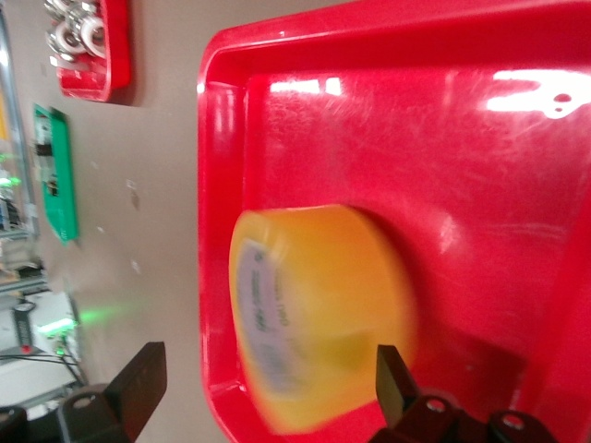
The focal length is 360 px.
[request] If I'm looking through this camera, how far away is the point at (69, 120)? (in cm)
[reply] 77 cm.
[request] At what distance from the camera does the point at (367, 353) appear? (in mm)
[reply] 152 mm.
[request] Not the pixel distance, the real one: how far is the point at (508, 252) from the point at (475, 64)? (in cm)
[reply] 8 cm.
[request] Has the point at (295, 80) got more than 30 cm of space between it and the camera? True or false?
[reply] False.
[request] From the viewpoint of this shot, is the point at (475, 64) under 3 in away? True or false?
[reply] False.
